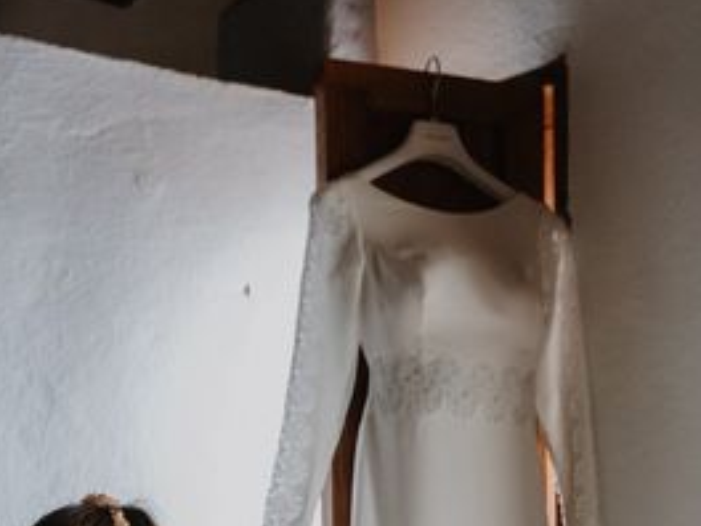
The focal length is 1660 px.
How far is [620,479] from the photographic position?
9.67 ft

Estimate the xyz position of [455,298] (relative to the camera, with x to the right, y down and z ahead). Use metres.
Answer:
(0.18, 0.06, 2.78)

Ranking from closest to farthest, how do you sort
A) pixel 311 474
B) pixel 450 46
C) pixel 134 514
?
pixel 134 514
pixel 311 474
pixel 450 46

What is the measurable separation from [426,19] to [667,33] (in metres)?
0.71

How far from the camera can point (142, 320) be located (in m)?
3.05

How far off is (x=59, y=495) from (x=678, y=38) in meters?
1.34

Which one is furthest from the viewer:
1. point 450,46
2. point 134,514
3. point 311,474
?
point 450,46

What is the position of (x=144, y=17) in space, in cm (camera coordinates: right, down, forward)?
(-57, -68, 458)

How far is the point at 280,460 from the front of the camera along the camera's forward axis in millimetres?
2770

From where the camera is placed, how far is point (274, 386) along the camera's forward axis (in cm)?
324

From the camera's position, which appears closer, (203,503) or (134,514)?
(134,514)

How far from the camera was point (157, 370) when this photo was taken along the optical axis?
10.1ft

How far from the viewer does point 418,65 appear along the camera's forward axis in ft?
11.5

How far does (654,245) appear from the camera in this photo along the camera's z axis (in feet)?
9.52

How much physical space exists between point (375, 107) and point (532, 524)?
0.77m

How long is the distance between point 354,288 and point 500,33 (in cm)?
74

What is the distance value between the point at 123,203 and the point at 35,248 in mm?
199

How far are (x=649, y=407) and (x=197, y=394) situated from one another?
32.9 inches

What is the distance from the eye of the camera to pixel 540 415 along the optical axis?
2.96 metres

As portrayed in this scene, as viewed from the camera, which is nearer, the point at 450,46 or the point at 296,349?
the point at 296,349

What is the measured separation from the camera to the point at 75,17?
16.1 ft

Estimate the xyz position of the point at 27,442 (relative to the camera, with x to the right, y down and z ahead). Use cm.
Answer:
(-56, 31, 288)
